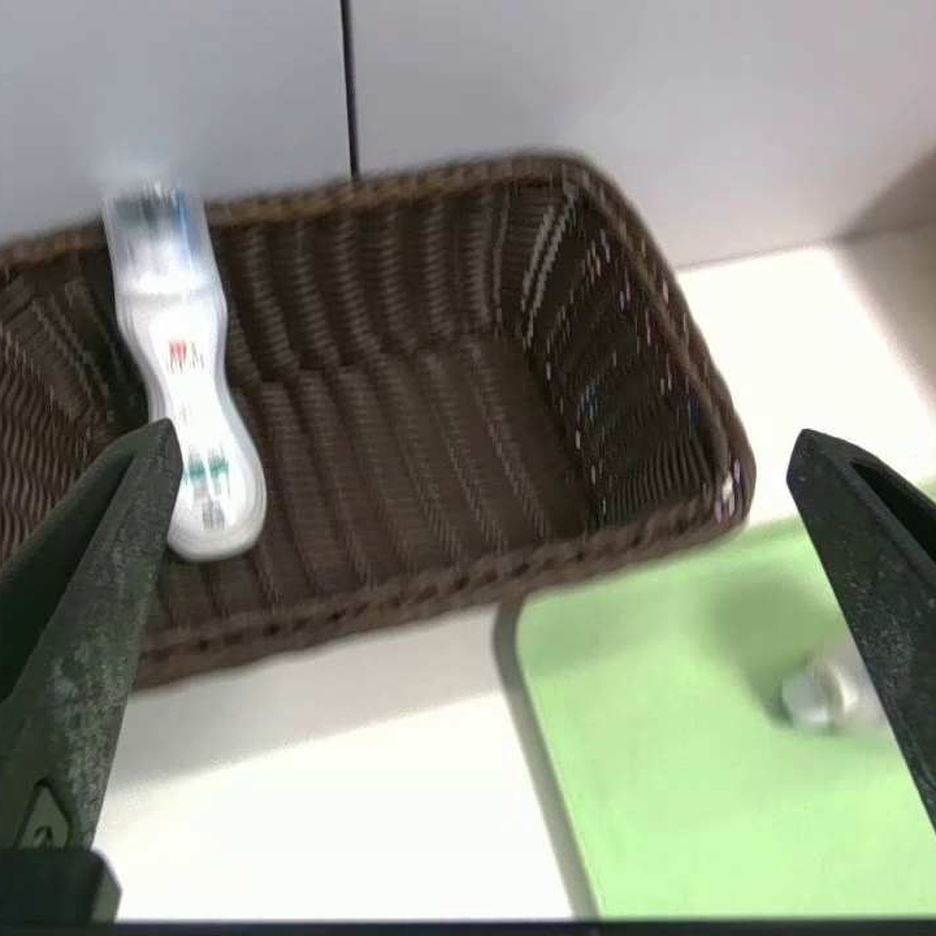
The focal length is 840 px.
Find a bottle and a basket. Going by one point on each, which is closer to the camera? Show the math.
Bottle: at (177, 365), depth ~ 33.7 cm
Basket: at (420, 390), depth ~ 43.3 cm
Comparison: 33.7 < 43.3
Answer: bottle
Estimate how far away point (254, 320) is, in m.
0.403
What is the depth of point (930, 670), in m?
0.090
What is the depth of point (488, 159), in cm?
38.1
